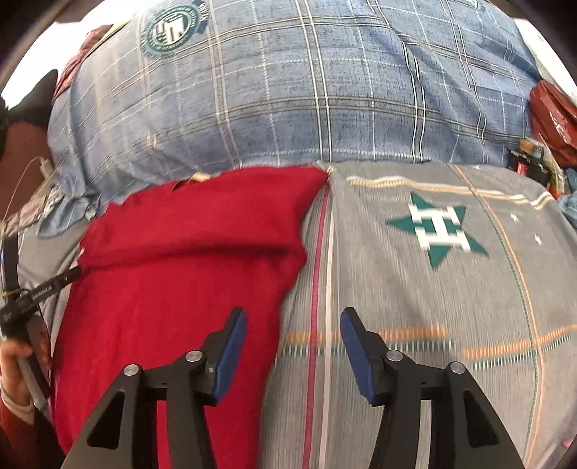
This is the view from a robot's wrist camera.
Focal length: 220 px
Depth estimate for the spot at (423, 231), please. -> The depth is 0.188 meters.
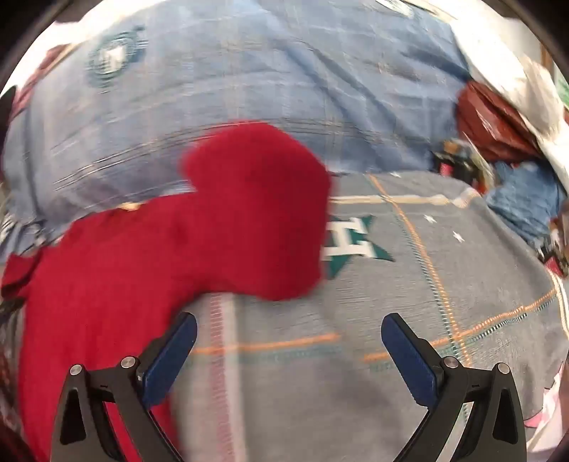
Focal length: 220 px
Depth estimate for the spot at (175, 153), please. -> The depth is 0.298 meters.
